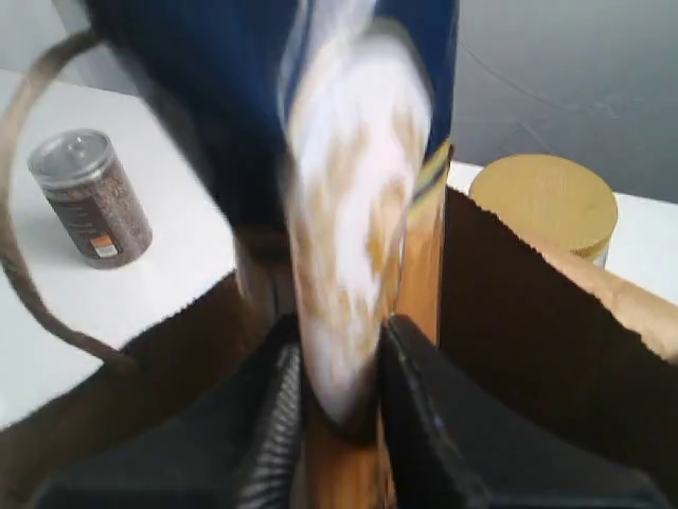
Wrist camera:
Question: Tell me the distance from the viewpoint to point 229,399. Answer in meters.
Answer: About 0.079 m.

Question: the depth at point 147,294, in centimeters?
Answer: About 51.9 cm.

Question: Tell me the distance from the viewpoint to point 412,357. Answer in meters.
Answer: About 0.094 m.

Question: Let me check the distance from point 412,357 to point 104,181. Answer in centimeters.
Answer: About 48.5 cm.

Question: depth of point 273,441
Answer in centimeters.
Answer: About 8.4 cm.

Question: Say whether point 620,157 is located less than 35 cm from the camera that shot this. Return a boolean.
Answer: False

